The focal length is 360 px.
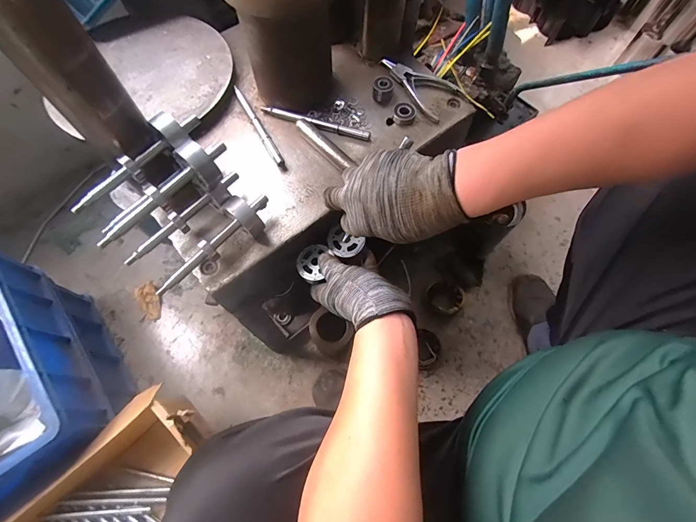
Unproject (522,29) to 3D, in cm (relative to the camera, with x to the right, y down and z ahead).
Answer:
(63.8, -84.9, 132.1)

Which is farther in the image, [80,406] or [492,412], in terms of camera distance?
[80,406]

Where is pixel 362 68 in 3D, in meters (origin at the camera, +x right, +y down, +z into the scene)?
(0.023, -0.306, 0.574)

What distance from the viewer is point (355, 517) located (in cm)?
26.9

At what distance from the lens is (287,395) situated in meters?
0.772

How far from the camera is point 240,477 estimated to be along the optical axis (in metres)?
0.311

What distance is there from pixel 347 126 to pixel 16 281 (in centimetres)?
65.5

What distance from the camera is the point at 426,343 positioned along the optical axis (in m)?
0.800

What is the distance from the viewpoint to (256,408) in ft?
2.542

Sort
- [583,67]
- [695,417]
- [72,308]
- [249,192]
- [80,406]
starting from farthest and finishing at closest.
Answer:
1. [583,67]
2. [72,308]
3. [80,406]
4. [249,192]
5. [695,417]

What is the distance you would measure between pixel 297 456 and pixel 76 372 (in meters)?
0.526

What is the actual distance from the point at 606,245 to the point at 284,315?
642mm

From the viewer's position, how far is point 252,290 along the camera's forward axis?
0.506 metres

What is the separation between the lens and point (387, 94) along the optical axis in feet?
1.738

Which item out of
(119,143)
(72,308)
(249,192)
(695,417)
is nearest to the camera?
(695,417)

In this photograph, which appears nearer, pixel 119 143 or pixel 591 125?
pixel 591 125

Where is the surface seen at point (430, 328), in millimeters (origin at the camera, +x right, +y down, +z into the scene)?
(192, 156, 841)

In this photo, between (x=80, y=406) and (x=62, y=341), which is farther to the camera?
(x=62, y=341)

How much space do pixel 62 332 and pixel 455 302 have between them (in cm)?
80.8

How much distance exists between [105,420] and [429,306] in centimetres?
67.4

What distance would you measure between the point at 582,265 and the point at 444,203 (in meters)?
0.278

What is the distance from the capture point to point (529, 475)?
0.971 feet

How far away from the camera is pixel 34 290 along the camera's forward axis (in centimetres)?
68.8
